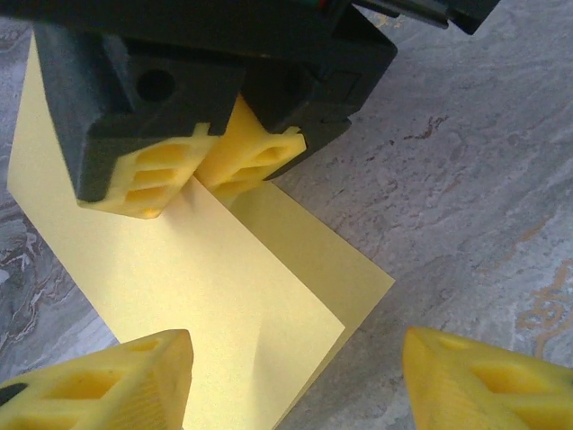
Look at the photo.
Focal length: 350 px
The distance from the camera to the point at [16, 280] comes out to 0.193m.
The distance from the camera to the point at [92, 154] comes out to 0.062m.
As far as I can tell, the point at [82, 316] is 0.172m from the camera.
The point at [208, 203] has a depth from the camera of 0.109m.
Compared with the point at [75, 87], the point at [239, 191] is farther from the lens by 0.062m.
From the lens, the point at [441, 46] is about 0.128m away.
